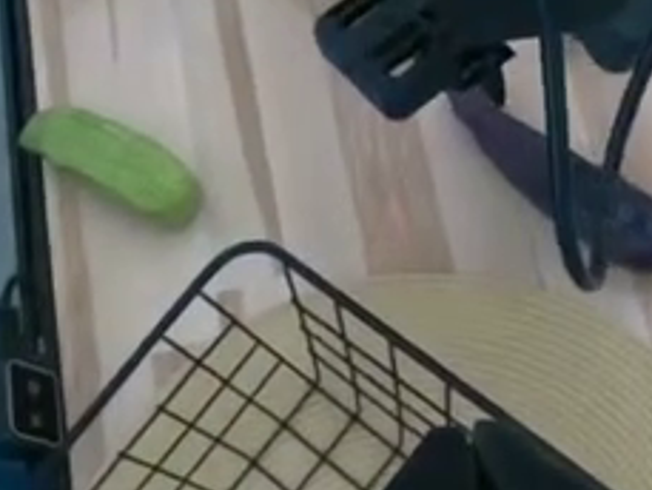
Query: Figure out whether the spot at column 456, row 66 or the spot at column 52, row 448 is nearer the camera.
Result: The spot at column 456, row 66.
Query: Depth reading at the spot at column 542, row 380? Roughly is fine.
Result: 18 inches.
Query: is the spot at column 422, row 35 further away than 6.8 inches from cam
Return a boolean.
Result: True
Query: Along the viewing direction, how far away is the spot at column 360, row 183? Roughly is fine.
Result: 21 inches.
